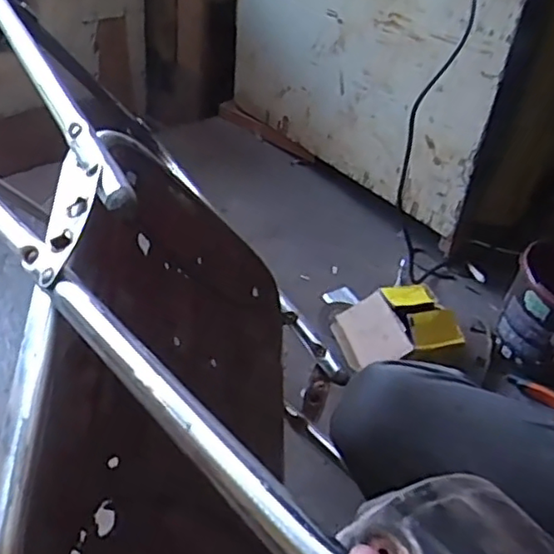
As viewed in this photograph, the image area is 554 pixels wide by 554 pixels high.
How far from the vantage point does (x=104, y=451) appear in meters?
0.45

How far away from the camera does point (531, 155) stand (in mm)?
1134

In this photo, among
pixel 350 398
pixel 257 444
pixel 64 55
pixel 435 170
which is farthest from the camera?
pixel 435 170

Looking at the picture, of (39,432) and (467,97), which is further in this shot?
(467,97)

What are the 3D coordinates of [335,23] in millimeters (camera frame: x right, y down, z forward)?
(99, -429, 1006)

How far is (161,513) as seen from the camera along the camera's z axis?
1.561ft

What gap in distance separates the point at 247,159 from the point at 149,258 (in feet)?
2.50

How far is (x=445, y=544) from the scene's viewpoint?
11.81 inches

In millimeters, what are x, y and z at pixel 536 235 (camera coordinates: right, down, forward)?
(458, -80, 1153)

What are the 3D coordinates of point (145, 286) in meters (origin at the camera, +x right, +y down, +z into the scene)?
(-0.113, 0.007, 0.519)

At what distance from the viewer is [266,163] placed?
1.25 metres

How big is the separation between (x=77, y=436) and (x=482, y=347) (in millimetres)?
695

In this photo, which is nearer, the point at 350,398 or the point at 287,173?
the point at 350,398

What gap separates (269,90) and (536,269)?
2.034 ft

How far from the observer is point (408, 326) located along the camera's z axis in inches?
34.51

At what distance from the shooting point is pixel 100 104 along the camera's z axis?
0.88m

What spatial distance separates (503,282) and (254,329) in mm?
538

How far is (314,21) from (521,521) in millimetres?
888

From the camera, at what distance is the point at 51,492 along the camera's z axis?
396 millimetres

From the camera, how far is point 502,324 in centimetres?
92.8

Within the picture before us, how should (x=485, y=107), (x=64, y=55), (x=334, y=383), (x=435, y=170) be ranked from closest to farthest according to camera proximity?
(x=334, y=383), (x=64, y=55), (x=485, y=107), (x=435, y=170)

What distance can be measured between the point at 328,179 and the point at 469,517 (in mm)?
927

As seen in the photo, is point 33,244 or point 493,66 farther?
point 493,66
